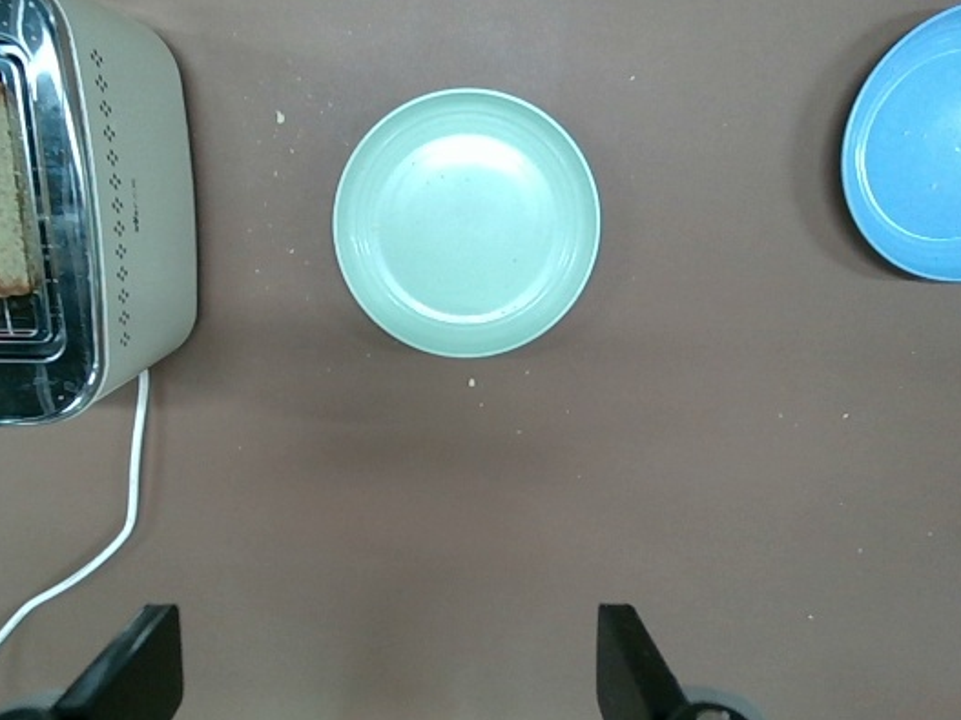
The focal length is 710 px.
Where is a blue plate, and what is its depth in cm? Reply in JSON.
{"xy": [930, 124], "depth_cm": 51.9}
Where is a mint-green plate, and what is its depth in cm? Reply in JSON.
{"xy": [464, 208], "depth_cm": 54.2}
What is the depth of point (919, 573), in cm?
62.3
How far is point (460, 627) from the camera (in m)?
0.642
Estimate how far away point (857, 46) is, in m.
0.514
